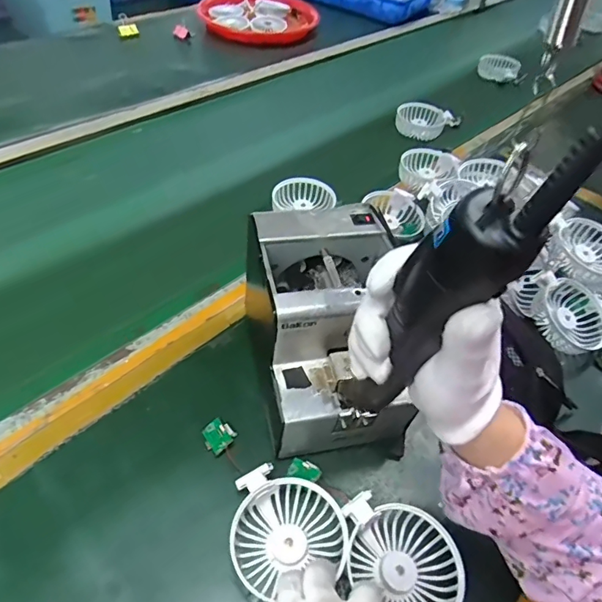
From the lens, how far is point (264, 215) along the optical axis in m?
0.409

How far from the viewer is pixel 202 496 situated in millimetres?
400

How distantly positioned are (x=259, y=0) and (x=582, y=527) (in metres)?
1.148

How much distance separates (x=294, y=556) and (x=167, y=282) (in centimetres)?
34.7

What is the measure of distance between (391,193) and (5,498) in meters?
0.550

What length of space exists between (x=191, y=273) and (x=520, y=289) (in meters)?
0.405

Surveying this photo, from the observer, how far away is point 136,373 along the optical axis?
0.471 meters

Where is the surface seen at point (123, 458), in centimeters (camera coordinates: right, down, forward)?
(-15.7, 13.9, 41.3)

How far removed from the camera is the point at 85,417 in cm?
43.5

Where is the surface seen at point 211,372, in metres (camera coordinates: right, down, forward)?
(-0.091, 0.073, 0.476)

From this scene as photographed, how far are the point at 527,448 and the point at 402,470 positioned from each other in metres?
0.167

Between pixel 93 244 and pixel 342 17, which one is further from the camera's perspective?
pixel 342 17

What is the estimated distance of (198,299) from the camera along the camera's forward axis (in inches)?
22.60

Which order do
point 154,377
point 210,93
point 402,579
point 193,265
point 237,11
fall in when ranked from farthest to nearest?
point 237,11 > point 210,93 > point 193,265 > point 154,377 > point 402,579

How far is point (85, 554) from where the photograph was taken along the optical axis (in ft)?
1.221

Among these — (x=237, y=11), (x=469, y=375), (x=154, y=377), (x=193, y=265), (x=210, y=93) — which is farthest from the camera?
(x=237, y=11)

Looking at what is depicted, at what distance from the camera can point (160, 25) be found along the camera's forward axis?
0.979 m

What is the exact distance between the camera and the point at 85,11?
2.093 m

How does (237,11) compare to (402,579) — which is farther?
(237,11)

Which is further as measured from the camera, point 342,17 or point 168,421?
point 342,17

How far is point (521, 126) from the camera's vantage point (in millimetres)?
816

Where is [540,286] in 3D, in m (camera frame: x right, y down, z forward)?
(0.280, -0.018, 0.546)

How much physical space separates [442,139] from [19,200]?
0.664 meters
